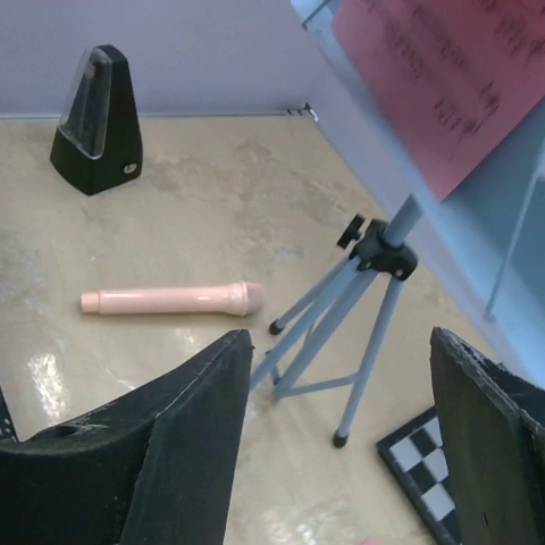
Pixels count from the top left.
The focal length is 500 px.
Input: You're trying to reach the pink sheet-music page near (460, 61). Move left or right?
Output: right
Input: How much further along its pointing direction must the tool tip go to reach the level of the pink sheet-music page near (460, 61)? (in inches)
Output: 8.7
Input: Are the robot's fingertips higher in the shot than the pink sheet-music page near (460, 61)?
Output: no
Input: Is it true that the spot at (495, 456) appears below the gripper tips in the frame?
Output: yes
